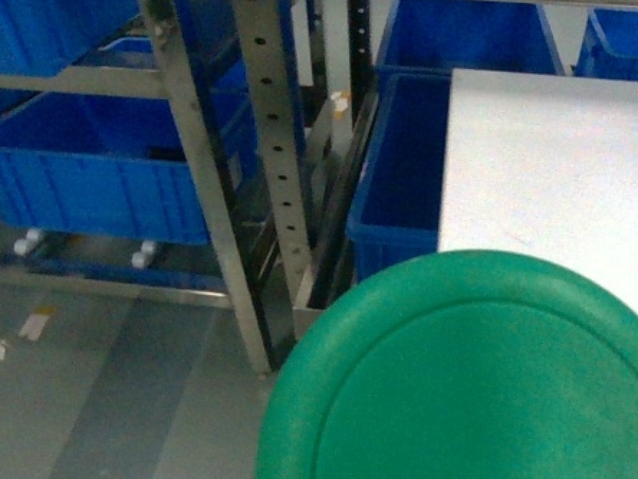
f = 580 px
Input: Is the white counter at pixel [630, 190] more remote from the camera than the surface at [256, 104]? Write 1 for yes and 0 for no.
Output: 0
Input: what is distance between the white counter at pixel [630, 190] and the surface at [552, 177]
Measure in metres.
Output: 0.059 m
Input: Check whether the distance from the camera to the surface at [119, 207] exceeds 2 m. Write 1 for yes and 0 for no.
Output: 0
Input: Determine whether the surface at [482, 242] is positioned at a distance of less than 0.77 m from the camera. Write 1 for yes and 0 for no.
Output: 1
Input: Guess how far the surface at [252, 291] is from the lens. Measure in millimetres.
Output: 979 mm
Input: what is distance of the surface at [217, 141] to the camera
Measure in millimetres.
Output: 785 mm
